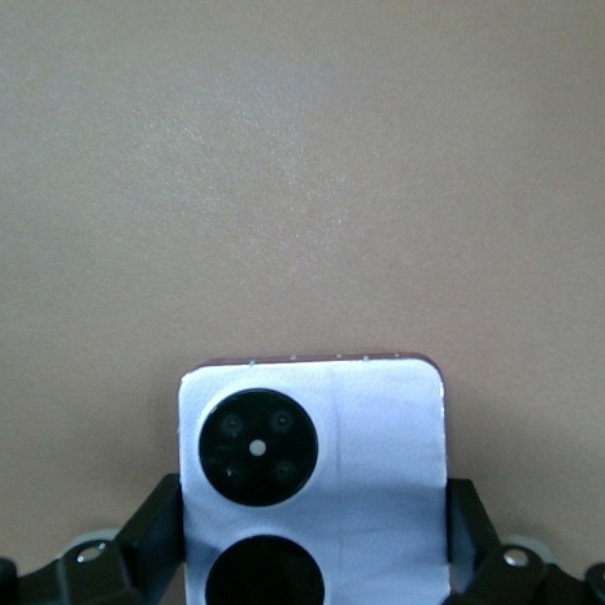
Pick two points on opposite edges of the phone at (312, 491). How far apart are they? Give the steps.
Actual size: about 7.4 cm
Edges: (184, 496), (444, 486)
Apparent size = sqrt((444 - 184)^2 + (496 - 486)^2) = 260 px
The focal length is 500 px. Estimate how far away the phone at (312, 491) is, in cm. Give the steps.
Distance from the camera = focal length * actual size / apparent size = 500 * 7.4 / 260 = 14.2 cm
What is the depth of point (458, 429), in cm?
15.8
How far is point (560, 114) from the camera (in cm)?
16.2
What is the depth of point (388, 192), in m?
0.158
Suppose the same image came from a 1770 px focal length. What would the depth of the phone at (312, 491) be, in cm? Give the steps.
Distance from the camera = focal length * actual size / apparent size = 1770 * 7.4 / 260 = 50.4 cm
